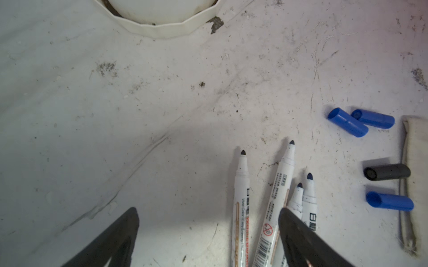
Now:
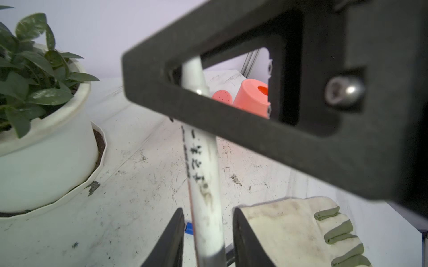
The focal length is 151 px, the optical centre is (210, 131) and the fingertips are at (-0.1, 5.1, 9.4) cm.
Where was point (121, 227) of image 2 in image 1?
[249, 84]
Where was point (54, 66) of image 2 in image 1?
out of view
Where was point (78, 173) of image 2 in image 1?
out of view
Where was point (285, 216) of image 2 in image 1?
out of view
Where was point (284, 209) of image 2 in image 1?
out of view
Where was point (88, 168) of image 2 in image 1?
out of view
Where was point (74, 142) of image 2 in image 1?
out of view
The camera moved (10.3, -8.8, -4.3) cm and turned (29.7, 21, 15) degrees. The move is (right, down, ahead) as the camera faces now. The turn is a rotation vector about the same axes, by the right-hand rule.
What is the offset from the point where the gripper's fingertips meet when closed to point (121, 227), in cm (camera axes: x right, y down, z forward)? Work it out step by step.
Match in image 1: (249, 84)
Lens distortion: small
With the camera's turn undone = (249, 84) rotated by (-29.7, -21, -15) degrees = (189, 164)
Disparity in x = 189 - 121 = 68 px
Pixels from centre = 189 - 210 = -21 px
Depth = (focal length * move right - pixels from centre * move ahead) / disparity = (151 * 10.3 - (-21) * (-4.3)) / 68 = (1555.3 - 90.3) / 68 = 1465 / 68 = 21.5 cm
Right of the camera ≈ -12.6 cm
Down from the camera ≈ 12.8 cm
From the fingertips = (right, down, depth) - fingertips = (-12.6, 12.8, 21.5) - (-0.1, 5.1, 9.4) = (-12.5, 7.7, 12.1) cm
Is that point where the fingertips would close? no
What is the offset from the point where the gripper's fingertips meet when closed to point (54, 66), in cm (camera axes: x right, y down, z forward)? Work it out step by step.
Match in image 1: out of view, so can't triangulate
Estimated depth ≈ 15.1 cm
Right of the camera ≈ -15.7 cm
Down from the camera ≈ -6.1 cm
From the fingertips = (right, down, depth) - fingertips = (-15.7, -6.1, 15.1) - (-0.1, 5.1, 9.4) = (-15.6, -11.2, 5.7) cm
Is that point where the fingertips would close? no
